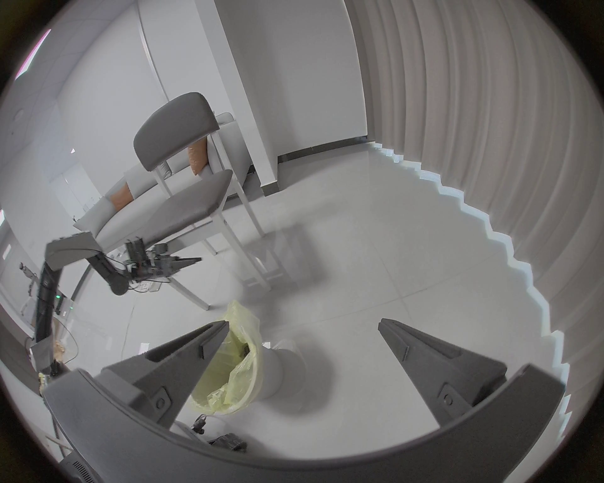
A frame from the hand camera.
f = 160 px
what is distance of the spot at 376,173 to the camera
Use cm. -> about 116.2 cm
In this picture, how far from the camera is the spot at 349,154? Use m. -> about 1.545 m
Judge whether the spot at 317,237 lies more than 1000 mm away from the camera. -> nope
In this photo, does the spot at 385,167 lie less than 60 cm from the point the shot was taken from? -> nope
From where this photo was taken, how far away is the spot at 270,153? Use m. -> about 1.295 m
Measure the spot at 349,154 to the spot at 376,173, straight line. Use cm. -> about 53.8 cm
